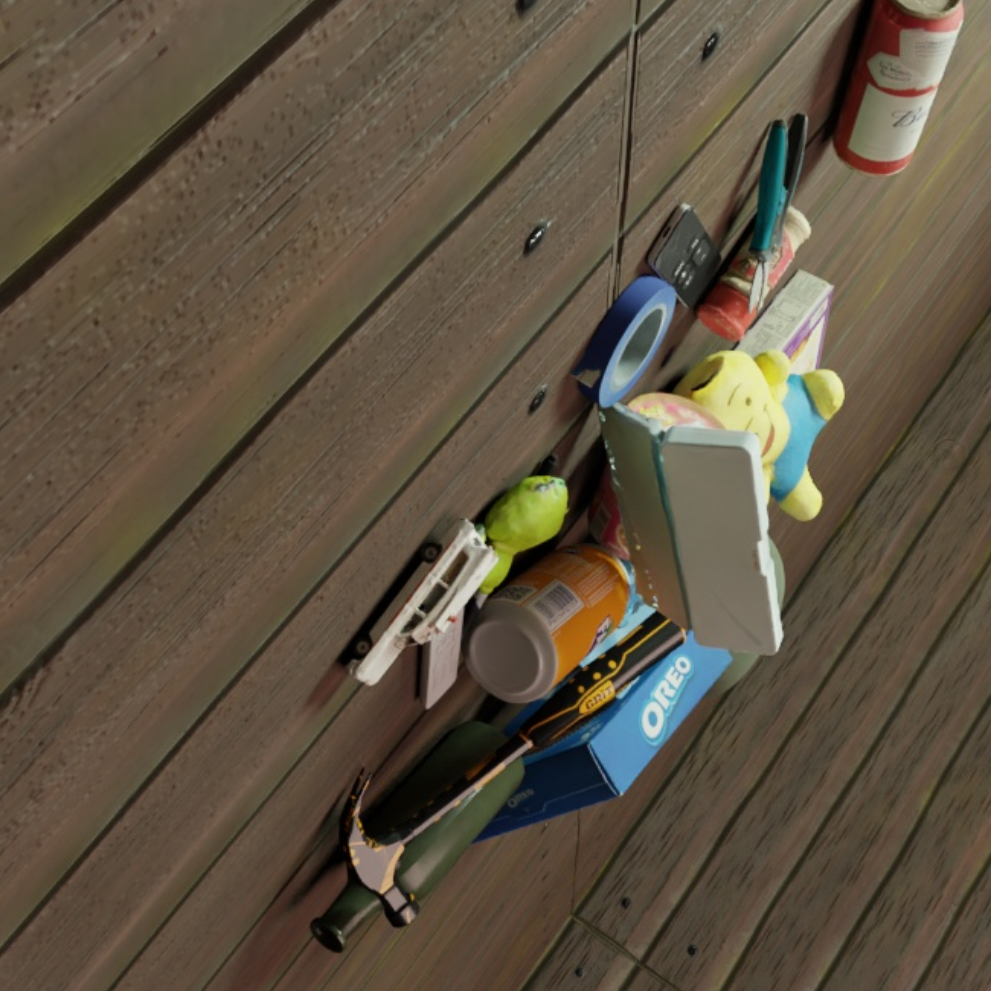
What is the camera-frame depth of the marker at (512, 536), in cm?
96.2
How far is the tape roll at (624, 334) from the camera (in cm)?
93.3
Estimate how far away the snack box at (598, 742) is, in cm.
125.9
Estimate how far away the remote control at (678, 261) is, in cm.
96.3
